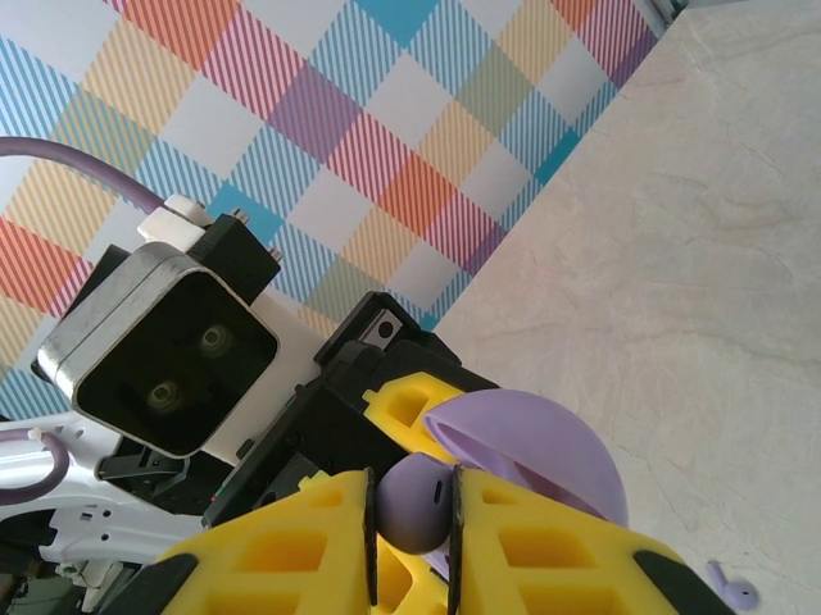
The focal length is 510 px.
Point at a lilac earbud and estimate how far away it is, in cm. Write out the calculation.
Location: (414, 493)
Endpoints: (414, 454), (414, 554)
Apparent size = 554 − 454 = 100 px
Actual size ≈ 1.6 cm
Depth = focal length × actual size ÷ apparent size = 510 × 1.6 ÷ 100 = 8.2 cm
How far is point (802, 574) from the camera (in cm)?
30.4
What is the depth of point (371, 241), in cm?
71.2
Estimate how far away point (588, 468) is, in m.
0.093
